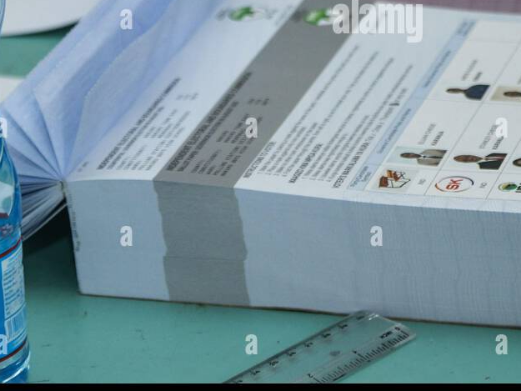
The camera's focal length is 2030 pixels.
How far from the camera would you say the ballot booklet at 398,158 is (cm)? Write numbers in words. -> Eighty-five centimetres
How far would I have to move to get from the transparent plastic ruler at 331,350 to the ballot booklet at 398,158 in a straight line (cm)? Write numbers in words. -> Nine centimetres
